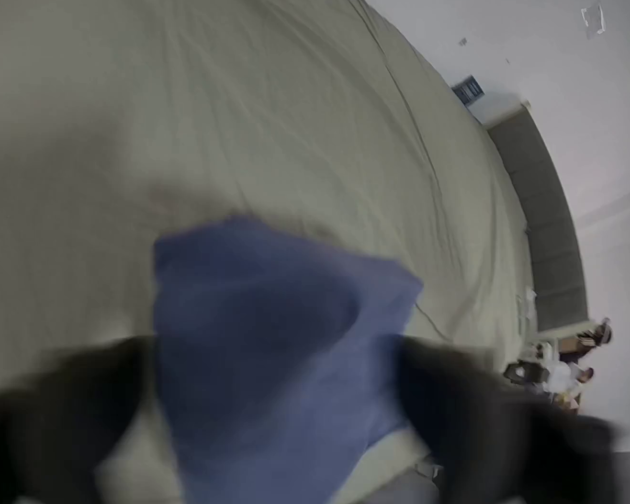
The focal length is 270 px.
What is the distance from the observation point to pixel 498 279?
20.95 inches

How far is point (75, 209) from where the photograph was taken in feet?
0.375

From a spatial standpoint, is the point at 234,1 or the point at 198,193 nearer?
the point at 198,193

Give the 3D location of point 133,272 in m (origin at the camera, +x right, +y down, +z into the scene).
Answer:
(-0.104, 0.015, 0.134)

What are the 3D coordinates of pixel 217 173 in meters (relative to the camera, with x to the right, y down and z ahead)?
(-0.068, -0.054, 0.176)

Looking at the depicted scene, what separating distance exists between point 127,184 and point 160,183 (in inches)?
0.85

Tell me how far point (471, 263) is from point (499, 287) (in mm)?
180

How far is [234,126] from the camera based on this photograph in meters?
0.191

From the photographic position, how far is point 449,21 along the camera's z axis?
0.743 metres

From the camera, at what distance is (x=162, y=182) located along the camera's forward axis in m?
0.151

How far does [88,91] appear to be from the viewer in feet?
0.392

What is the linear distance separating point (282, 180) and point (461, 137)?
23.63 inches

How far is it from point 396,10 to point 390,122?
81.9 cm

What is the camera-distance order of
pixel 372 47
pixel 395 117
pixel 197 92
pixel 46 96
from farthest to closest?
pixel 372 47, pixel 395 117, pixel 197 92, pixel 46 96

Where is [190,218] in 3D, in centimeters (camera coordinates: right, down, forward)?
(-7.9, -2.0, 16.0)

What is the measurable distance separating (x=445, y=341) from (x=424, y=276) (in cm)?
9.9

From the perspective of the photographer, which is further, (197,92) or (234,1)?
(234,1)

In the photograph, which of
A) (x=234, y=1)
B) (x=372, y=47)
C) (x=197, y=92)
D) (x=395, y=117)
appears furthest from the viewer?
(x=372, y=47)

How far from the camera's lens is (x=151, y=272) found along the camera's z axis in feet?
0.462

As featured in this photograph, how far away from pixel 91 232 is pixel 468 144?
2.587 ft

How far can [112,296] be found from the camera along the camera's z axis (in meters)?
0.124

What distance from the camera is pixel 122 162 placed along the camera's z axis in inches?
5.32
